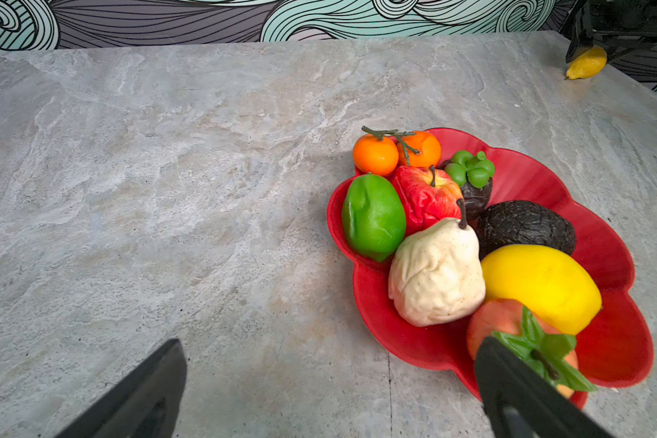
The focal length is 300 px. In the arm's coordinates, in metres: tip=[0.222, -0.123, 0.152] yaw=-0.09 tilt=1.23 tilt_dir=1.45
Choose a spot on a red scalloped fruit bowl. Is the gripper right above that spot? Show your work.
Red scalloped fruit bowl: at (614, 344)
Where the gripper would land: (309, 423)
Error right in the image: about 0.215 m
Error up in the image: about 0.036 m
Image right, in the arm's axes = (cos(yaw), sin(yaw)) = (cos(-0.09), sin(-0.09)) = (0.996, -0.090)
Image up, in the arm's axes = (-sin(yaw), cos(yaw)) = (0.090, 0.996)
Move = error right * image right + error up * image up = 0.215 * (0.996, -0.090) + 0.036 * (0.090, 0.996) = (0.217, 0.017) m
New position = tip + move = (0.222, -0.123) + (0.217, 0.017) = (0.439, -0.106) m
Length of the move = sqrt(0.217^2 + 0.017^2) = 0.218 m
Lined up (within 0.02 m)? 0.218 >= 0.02, so no
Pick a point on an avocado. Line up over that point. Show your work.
Avocado: at (513, 223)
Where the gripper would land: (309, 423)
Error right in the image: about 0.172 m
Error up in the image: about 0.124 m
Image right, in the arm's axes = (cos(yaw), sin(yaw)) = (cos(-0.09), sin(-0.09)) = (0.996, -0.090)
Image up, in the arm's axes = (-sin(yaw), cos(yaw)) = (0.090, 0.996)
Move = error right * image right + error up * image up = 0.172 * (0.996, -0.090) + 0.124 * (0.090, 0.996) = (0.182, 0.108) m
New position = tip + move = (0.222, -0.123) + (0.182, 0.108) = (0.404, -0.015) m
Length of the move = sqrt(0.182^2 + 0.108^2) = 0.212 m
Lined up already (within 0.02 m)? 0.212 >= 0.02, so no
